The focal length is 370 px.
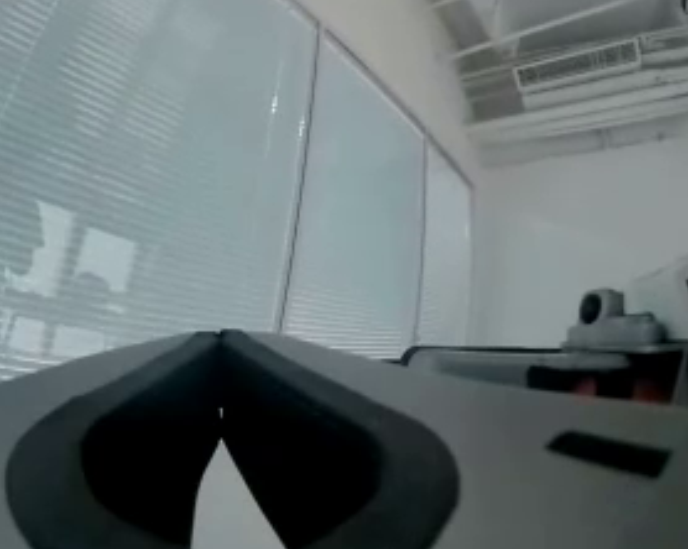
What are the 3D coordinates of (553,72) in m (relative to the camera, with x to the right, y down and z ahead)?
(1.795, -1.481, 2.739)

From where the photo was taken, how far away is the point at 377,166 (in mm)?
1757

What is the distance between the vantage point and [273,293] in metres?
1.22

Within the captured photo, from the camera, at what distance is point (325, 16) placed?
4.547 ft

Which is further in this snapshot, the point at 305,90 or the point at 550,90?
the point at 550,90

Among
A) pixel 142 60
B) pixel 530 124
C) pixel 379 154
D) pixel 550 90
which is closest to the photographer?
pixel 142 60

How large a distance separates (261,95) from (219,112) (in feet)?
0.68

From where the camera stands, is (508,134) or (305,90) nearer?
(305,90)

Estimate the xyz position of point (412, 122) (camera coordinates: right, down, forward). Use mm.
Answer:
(434, -866, 2136)

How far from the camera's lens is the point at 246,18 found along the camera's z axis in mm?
1019

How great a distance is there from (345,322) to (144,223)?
3.107 feet

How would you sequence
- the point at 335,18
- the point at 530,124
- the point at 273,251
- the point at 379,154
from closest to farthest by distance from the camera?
1. the point at 273,251
2. the point at 335,18
3. the point at 379,154
4. the point at 530,124

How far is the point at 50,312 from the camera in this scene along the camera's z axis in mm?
639

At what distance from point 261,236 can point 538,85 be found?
105.10 inches

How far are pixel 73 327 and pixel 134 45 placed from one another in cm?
71.6

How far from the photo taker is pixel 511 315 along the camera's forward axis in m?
3.24

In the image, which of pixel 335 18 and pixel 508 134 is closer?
pixel 335 18

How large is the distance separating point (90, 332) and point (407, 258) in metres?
1.62

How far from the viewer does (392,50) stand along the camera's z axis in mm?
1948

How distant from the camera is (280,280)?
124.1 centimetres

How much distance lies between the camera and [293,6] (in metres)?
1.21

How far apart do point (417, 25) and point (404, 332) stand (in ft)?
6.62

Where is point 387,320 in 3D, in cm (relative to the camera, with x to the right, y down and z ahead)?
(20.6, 21.8, 188.9)
